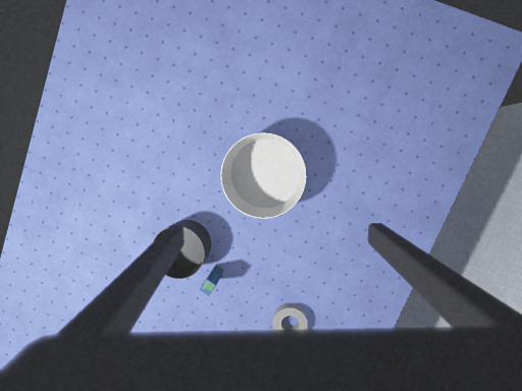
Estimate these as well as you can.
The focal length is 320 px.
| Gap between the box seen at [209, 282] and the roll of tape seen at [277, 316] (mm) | 119 millimetres |
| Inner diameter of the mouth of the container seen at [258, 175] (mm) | 130 millimetres |
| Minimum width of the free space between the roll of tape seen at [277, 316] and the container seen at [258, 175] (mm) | 174 millimetres |
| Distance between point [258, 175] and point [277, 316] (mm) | 252 millimetres |
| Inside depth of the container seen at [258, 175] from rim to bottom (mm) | 58 millimetres |
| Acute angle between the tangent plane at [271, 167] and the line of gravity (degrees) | 90 degrees |
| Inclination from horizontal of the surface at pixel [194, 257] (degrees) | 0 degrees |
